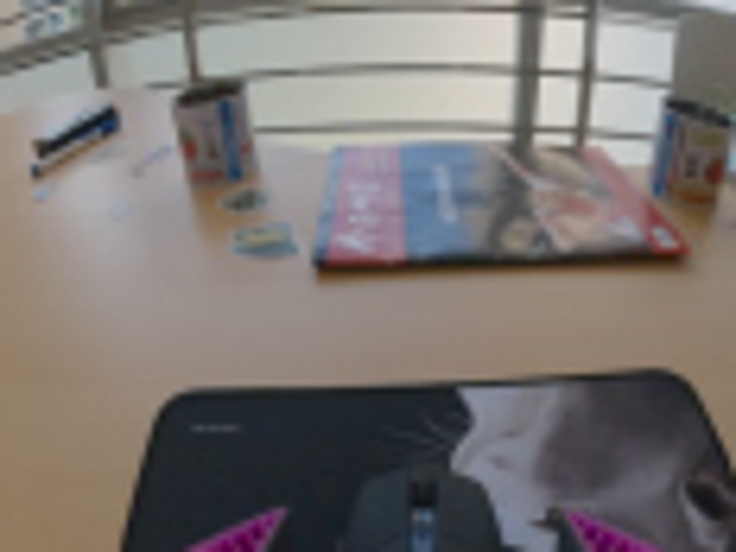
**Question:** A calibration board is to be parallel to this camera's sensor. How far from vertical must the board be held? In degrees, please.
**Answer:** 36

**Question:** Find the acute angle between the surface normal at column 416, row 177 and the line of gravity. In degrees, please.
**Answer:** 0

